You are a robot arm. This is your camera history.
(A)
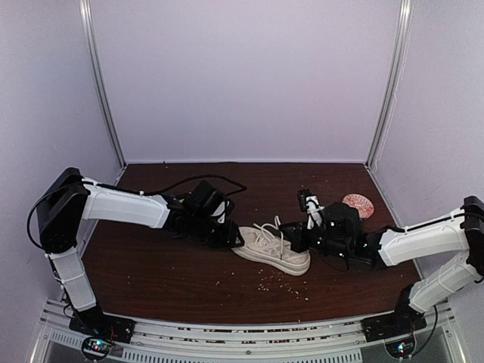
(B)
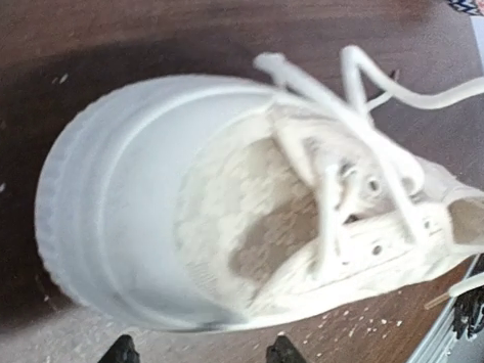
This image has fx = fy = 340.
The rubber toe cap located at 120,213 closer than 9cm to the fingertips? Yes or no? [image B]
yes

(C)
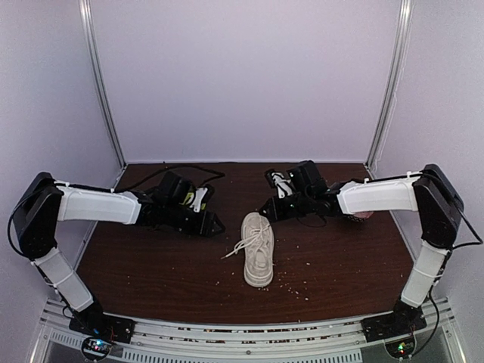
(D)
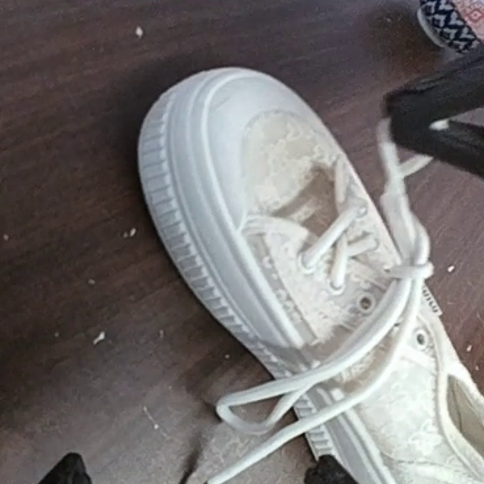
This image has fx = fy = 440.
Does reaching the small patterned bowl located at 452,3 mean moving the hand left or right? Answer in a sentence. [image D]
For alignment with the small patterned bowl located at 452,3, the direction of travel is right.

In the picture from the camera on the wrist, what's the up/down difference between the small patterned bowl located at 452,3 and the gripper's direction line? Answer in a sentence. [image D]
From the hand camera's perspective, the small patterned bowl located at 452,3 is offset from the gripper centerline by 16.3cm up.

